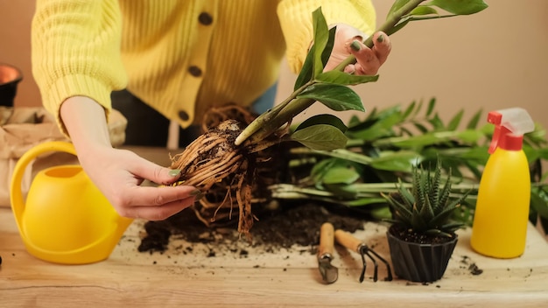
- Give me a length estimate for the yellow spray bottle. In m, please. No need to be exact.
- Approx. 0.2 m
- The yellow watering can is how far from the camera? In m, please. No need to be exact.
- Approx. 1.3 m
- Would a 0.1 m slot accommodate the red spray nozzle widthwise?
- Yes
